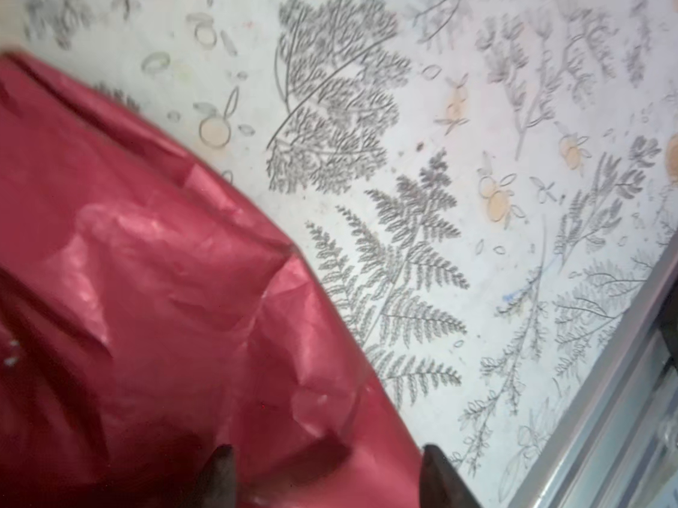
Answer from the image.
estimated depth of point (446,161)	161 mm
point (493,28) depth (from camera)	169 mm
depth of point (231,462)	90 mm
